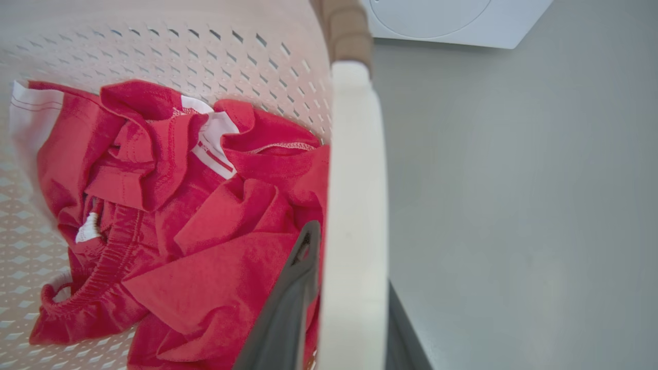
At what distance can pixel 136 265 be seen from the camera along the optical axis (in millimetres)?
175

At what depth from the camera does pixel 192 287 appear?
0.498 feet

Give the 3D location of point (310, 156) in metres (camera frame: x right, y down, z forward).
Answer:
(-0.012, -0.032, 0.165)

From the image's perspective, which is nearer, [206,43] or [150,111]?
[206,43]

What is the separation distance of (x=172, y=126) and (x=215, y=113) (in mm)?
28

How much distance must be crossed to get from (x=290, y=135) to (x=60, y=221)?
185mm

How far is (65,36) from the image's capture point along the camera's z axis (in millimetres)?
118

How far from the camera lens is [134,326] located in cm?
17.5

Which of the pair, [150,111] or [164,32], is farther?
[150,111]

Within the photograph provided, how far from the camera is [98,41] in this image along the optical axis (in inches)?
4.87

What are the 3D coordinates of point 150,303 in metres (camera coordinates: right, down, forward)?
(-0.109, 0.061, 0.152)

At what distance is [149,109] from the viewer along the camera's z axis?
0.174 m

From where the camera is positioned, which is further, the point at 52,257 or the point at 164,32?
the point at 52,257

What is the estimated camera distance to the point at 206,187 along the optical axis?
178 mm

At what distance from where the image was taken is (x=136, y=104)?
170 mm

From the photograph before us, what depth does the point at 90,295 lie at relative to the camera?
163 mm

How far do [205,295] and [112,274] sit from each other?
2.98 inches

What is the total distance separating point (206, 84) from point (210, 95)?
12mm

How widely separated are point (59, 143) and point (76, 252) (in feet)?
0.256

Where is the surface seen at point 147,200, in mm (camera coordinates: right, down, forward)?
(-123, -3, 170)

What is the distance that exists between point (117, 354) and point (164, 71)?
0.184 metres
